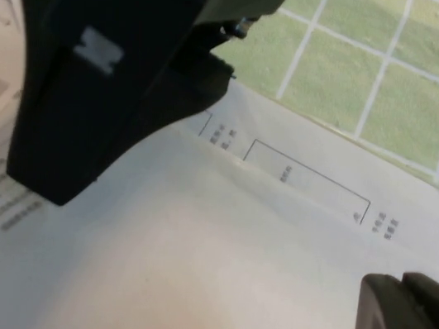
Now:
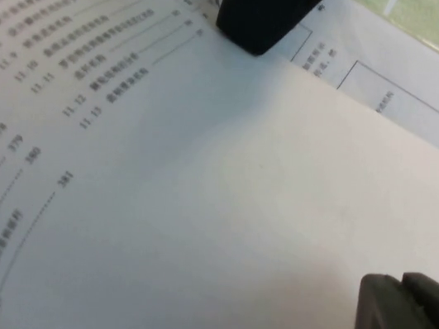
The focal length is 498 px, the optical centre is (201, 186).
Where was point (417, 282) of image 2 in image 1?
on the gripper
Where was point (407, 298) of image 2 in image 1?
on the gripper
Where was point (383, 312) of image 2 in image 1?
on the gripper
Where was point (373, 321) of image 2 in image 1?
on the gripper
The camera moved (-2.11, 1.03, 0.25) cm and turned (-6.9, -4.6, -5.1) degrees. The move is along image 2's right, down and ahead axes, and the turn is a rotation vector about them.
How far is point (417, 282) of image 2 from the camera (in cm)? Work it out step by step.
In image 1: it moves with the camera, so can't triangulate
Estimated depth ~ 10.5 cm
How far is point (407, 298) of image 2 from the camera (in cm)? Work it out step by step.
In image 1: it moves with the camera, so can't triangulate
Estimated depth ~ 9.7 cm
